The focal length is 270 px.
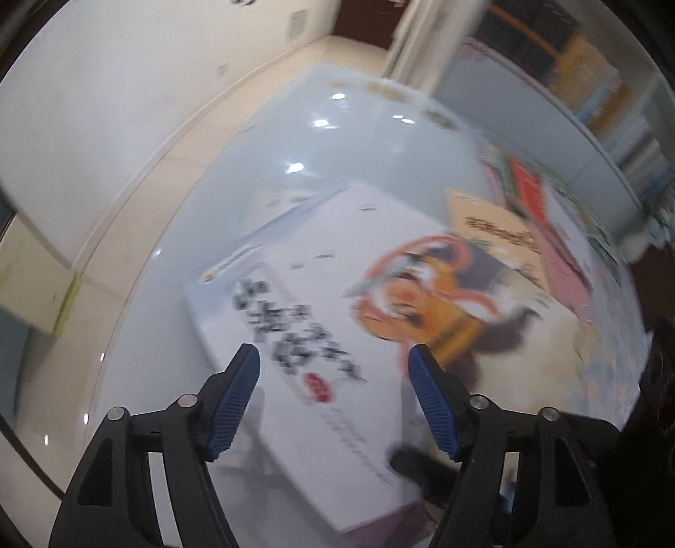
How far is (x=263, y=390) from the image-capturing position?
0.14m

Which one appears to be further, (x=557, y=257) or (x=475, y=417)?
(x=557, y=257)

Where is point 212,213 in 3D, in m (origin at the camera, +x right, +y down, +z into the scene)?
(-0.110, -0.054, 0.213)

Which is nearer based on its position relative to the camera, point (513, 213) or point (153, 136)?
point (513, 213)

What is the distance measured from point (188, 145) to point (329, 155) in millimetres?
1326

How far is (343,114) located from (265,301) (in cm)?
30.4

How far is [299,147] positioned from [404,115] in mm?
226

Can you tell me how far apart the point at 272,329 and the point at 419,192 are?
0.23m

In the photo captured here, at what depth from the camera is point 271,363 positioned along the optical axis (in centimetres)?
14.8

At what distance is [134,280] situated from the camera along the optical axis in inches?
32.19

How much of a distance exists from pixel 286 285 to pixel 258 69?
2.29 m

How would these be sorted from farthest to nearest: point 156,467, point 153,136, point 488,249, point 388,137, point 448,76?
point 153,136 → point 448,76 → point 388,137 → point 488,249 → point 156,467

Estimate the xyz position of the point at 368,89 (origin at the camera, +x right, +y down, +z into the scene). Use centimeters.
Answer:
(5.9, -34.2, 40.8)

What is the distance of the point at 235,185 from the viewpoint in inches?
9.15

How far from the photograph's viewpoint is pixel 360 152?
300 millimetres

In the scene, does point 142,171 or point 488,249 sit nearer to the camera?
point 488,249

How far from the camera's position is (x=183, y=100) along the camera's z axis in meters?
1.04

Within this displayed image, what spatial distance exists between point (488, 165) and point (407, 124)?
15.7 cm

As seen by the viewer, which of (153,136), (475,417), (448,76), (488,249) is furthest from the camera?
(153,136)

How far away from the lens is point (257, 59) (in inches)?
60.73

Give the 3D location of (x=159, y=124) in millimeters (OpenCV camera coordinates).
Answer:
(-876, -750, 957)

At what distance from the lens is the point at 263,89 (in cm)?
158.2

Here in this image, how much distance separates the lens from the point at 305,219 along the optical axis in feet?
0.70
